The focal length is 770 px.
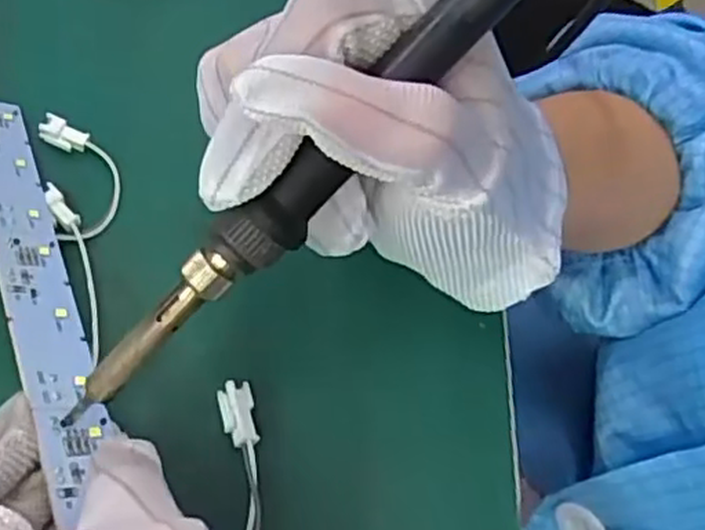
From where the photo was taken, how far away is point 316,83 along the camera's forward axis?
16.8 centimetres

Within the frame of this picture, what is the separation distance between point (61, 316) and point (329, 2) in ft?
0.426

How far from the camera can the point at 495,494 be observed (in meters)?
0.260

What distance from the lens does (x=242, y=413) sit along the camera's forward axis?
24.4cm

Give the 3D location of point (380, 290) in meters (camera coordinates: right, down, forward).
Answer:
(0.008, 0.008, 0.265)

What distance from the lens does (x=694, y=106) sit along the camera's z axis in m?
0.293

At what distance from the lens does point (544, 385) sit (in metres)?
0.401

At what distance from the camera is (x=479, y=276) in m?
0.252

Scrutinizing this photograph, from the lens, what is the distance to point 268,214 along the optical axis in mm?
189

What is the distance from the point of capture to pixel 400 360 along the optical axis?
10.50 inches

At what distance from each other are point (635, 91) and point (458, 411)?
138 millimetres

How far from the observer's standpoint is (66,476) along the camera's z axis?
203 mm

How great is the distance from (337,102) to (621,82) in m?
0.177

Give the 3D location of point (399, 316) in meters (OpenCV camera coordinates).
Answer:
(0.014, 0.016, 0.267)

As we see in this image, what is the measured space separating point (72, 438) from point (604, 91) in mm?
229

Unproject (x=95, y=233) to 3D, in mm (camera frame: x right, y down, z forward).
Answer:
(-92, -11, 268)

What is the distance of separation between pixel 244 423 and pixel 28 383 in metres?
0.067
